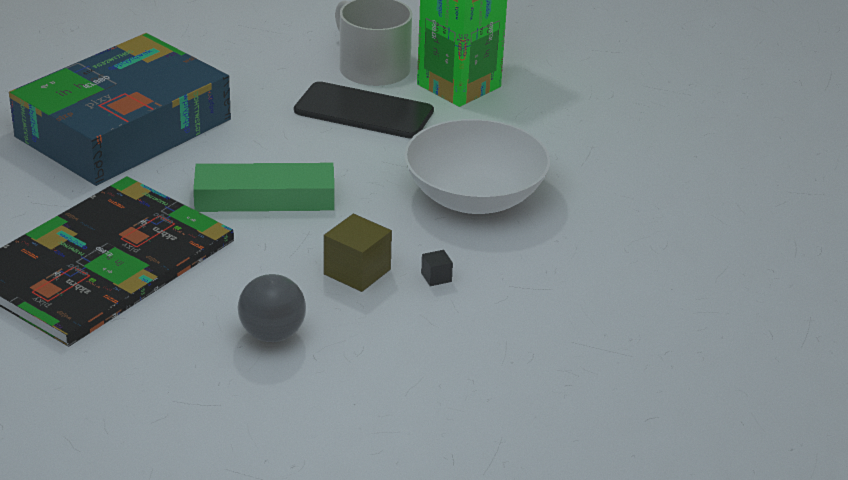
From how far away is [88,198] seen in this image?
1.772 m

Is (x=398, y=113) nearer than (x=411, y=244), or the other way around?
(x=411, y=244)

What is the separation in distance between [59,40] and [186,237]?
500 millimetres

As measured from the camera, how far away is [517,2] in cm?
222.3

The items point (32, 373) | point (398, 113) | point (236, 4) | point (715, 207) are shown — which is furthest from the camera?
point (236, 4)

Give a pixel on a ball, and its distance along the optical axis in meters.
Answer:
(271, 308), 1.561 meters

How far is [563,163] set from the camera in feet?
6.206

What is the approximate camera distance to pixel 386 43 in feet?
6.536

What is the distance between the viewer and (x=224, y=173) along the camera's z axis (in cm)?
179.5

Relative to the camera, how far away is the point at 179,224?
173.7cm

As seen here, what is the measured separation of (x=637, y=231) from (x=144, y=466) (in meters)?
0.621

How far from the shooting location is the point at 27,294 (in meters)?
1.629

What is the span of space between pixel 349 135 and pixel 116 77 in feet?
0.915

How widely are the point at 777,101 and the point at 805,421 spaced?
60.5cm

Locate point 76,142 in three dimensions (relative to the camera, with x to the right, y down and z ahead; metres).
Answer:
(-0.385, -0.108, 1.806)

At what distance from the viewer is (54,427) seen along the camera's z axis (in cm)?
149.2

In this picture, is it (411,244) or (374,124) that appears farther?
(374,124)

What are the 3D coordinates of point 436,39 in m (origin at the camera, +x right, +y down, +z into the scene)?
(0.015, -0.242, 1.968)
